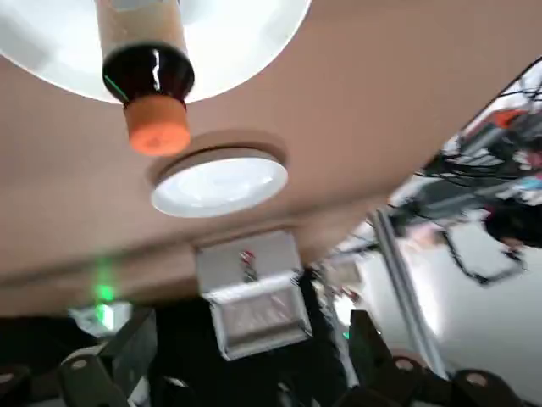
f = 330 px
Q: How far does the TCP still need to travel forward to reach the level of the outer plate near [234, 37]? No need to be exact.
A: Ignoring sideways offset, the outer plate near [234, 37] is ahead of the fingertips along the tool axis by 3 inches.
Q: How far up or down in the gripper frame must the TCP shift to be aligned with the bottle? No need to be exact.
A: From the hand camera's perspective, the bottle is offset from the gripper centerline by 4 inches up.
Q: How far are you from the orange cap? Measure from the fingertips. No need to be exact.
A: The distance from the fingertips to the orange cap is 4 inches.
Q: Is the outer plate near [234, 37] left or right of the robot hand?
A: In the photo, the outer plate near [234, 37] is found to the left of the gripper.
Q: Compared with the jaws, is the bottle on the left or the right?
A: The bottle is positioned to the gripper's left.
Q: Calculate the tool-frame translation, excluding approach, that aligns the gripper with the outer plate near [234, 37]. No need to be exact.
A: The in-plane displacement from the gripper axis to the outer plate near [234, 37] amounts to 1 inch left and 6 inches up.
